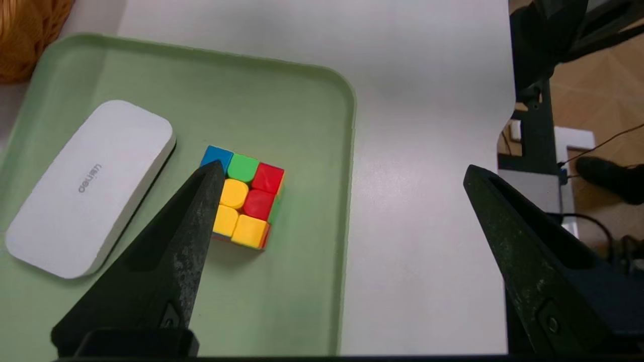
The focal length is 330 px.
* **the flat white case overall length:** 13.1 cm.
